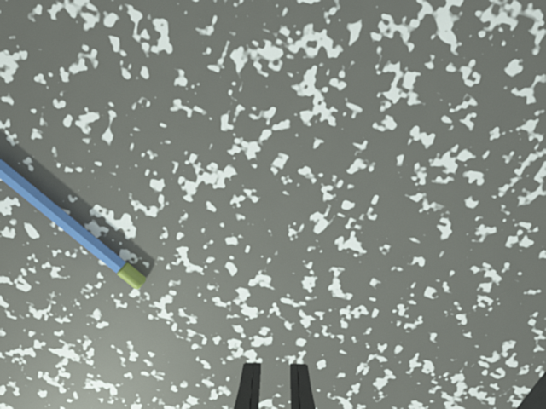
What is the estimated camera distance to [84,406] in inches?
9.93

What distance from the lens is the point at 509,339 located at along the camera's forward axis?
0.733 ft

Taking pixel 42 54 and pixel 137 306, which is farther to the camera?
pixel 137 306

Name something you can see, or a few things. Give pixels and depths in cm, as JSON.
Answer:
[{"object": "pencil", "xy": [71, 226], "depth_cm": 20.5}]

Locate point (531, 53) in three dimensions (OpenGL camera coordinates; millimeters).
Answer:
(111, 65, -177)

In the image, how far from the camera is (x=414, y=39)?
0.580 feet

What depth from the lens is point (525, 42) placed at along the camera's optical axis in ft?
0.575

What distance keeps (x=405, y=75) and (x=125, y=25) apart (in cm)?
12.6

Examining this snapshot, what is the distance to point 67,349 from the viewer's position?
239 millimetres

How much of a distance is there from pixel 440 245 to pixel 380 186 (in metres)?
0.045

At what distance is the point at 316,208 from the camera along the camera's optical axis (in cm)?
20.4

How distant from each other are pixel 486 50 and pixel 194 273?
17.5cm

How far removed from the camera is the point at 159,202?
0.206 meters

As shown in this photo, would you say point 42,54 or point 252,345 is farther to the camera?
point 252,345

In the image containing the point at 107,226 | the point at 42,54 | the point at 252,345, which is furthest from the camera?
the point at 252,345

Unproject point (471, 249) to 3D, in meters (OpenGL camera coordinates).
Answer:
(0.100, -0.023, -0.207)

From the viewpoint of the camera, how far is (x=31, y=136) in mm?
198

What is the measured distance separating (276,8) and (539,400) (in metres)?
1.607
